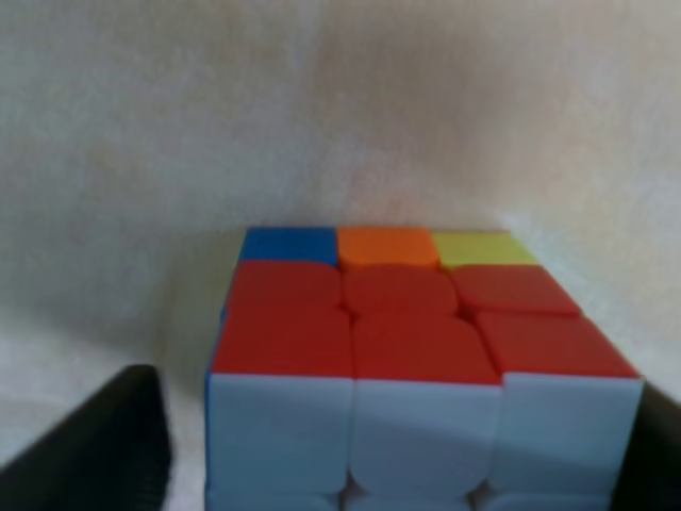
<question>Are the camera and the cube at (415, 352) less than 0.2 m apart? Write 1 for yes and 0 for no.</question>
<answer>1</answer>
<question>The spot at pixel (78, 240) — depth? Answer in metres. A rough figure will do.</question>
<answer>0.13 m.</answer>
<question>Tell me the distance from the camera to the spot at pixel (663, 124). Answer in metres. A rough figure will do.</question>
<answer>0.12 m.</answer>
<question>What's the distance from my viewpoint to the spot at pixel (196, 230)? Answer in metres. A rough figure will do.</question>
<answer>0.13 m.</answer>
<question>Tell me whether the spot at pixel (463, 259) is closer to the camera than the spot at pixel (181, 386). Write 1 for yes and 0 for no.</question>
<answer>1</answer>
